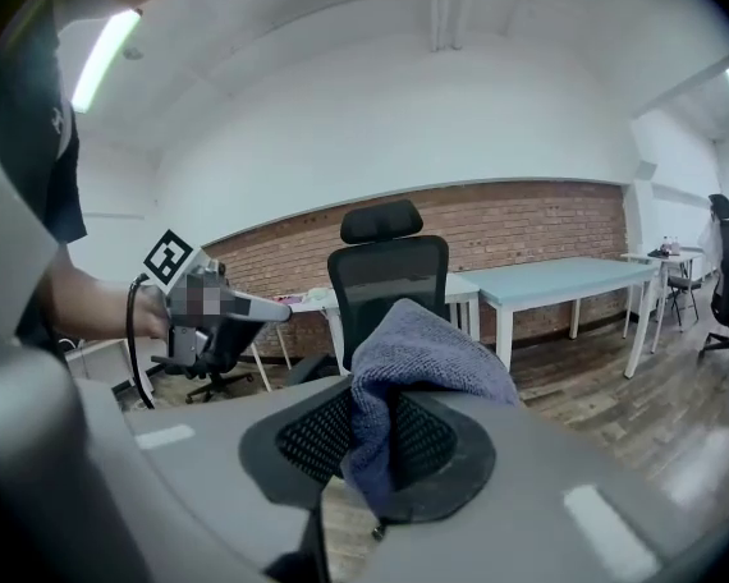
Operator: In this picture, how far from the camera is the surface at (546, 270)? Report lengths in centimeters. Spell it out.
Robot: Ninety centimetres.
Operator: Camera distance of the surface at (513, 150)? Report lengths in centimeters. Spell it out.
Robot: One hundred centimetres.
Operator: What's the range from the camera to the surface at (235, 139)? Report lengths in centimeters. Spell it out.
Robot: One hundred forty-three centimetres.
Operator: Depth of the surface at (270, 359) from the viewer? Report lengths in centimeters. Spell it out.
Robot: One hundred ninety-eight centimetres.
Operator: What's the camera depth reading for the surface at (307, 285)? Report lengths in centimeters. Spell it out.
Robot: One hundred seventy centimetres.
Operator: how far away is the surface at (235, 139) from the surface at (307, 285)
Report lengths in centimeters. Spell it out.
Robot: One hundred sixty-seven centimetres.
Operator: At what distance from the camera does the surface at (344, 147) appear? Report lengths in centimeters. Spell it out.
Robot: One hundred twenty-seven centimetres.
Operator: The surface at (455, 321) — depth? Report lengths in centimeters. Spell it out.
Robot: One hundred forty centimetres.
